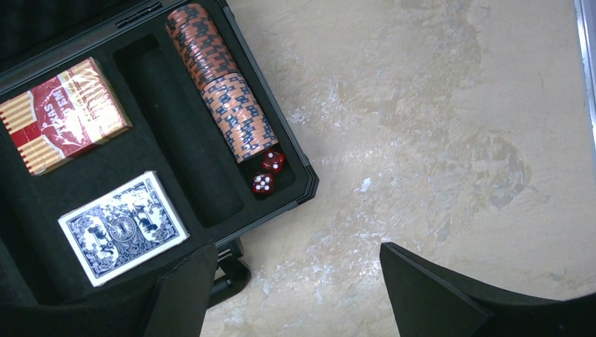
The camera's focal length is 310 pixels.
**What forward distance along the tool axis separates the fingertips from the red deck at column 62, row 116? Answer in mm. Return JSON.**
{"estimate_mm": 137}

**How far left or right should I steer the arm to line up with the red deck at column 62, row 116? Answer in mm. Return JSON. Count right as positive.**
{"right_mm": -198}

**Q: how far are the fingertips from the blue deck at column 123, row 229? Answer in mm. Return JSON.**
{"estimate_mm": 185}

